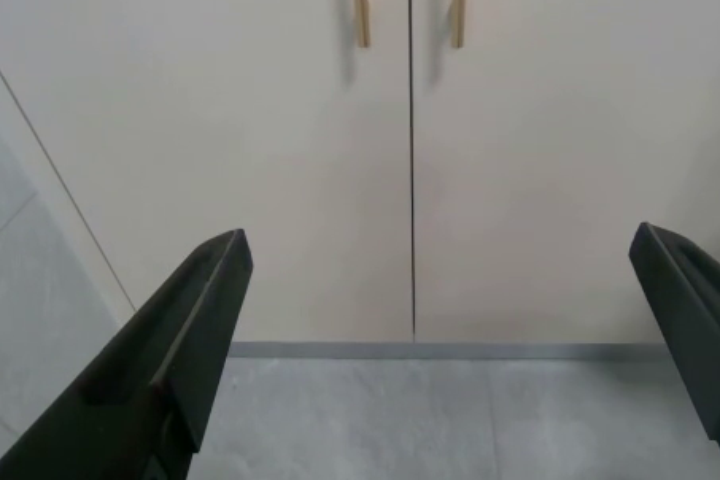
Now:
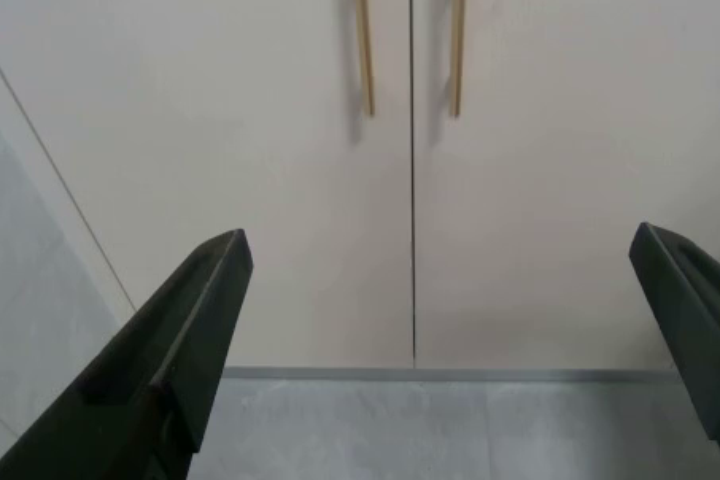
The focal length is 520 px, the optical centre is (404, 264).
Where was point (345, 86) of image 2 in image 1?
[338, 15]
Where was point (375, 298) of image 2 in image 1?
[372, 263]
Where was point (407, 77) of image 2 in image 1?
[406, 3]
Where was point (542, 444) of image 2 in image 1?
[549, 423]
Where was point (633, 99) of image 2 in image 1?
[653, 29]
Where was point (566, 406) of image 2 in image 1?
[573, 383]
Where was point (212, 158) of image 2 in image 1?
[194, 101]
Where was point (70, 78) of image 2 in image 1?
[36, 6]
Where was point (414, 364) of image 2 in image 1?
[413, 339]
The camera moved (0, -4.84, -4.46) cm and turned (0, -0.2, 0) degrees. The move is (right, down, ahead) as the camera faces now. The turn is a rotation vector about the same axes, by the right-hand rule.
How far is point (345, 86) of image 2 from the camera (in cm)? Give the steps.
Match in image 1: (338, 15)
Lens distortion: small
With the camera's turn undone = (338, 15) rotated by (0, 0.2, 0) degrees = (340, 15)
Shift in y = 15 - 86 = -71 px
Pixels from centre = 15 - 264 = -249 px
Depth = (focal length * move down - pixels from centre * move ahead) / shift = (520 * (-4.84) - (-249) * (-4.46)) / (-71) = (-2516.8 - 1110.54) / (-71) = -3627.34 / (-71) = 51.1 cm
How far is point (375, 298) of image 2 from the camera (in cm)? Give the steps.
Match in image 1: (372, 263)
Lens distortion: small
With the camera's turn undone = (372, 263) rotated by (0, 0.2, 0) degrees = (374, 263)
Shift in y = 263 - 298 = -35 px
Pixels from centre = 263 - 264 = -1 px
Depth = (focal length * move down - pixels from centre * move ahead) / shift = (520 * (-4.84) - (-1) * (-4.46)) / (-35) = (-2516.8 - 4.46) / (-35) = -2521.26 / (-35) = 72.0 cm
